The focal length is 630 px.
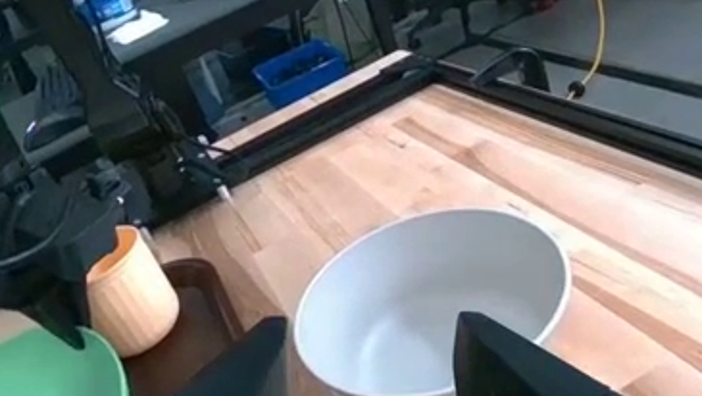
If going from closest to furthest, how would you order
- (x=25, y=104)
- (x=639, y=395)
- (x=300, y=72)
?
1. (x=639, y=395)
2. (x=25, y=104)
3. (x=300, y=72)

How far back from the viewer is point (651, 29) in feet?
9.842

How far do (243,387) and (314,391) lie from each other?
37.4cm

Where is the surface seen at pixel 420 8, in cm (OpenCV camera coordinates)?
(39.2, -109.2, 369.8)

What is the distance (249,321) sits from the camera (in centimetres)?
52.4

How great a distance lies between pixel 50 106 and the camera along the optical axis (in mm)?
1167

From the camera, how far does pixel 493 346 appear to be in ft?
0.292

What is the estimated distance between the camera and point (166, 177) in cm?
74.5

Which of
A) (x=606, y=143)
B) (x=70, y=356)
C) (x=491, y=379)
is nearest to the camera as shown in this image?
(x=491, y=379)

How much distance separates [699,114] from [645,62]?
55.7 cm

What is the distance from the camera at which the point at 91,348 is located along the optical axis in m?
0.445

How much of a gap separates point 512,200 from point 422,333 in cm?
16.6

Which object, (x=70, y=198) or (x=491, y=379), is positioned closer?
(x=491, y=379)

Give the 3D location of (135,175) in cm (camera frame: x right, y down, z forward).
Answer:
(-26.2, -2.6, 74.0)

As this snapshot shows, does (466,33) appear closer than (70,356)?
No

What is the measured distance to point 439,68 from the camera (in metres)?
0.846

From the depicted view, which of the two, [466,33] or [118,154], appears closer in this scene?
[118,154]

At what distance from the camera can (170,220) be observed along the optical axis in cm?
75.6

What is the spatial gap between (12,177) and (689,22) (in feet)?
10.356

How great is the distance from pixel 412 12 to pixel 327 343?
3485 mm

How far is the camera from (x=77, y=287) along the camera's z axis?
44.5 centimetres

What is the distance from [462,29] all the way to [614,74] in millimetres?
1243

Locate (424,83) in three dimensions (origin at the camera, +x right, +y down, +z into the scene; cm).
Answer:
(9.5, -15.1, 84.4)
